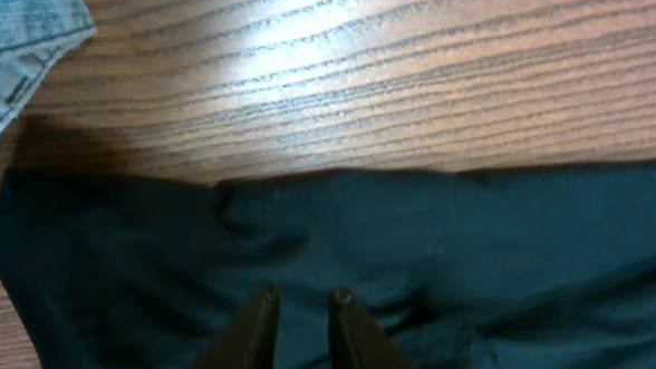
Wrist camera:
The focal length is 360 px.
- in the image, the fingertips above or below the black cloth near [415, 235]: Below.
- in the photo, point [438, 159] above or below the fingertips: Above.
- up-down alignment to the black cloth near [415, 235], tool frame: Down 5 cm.
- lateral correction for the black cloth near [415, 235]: Right 6 cm.
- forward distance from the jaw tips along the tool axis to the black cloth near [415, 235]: 9 cm.
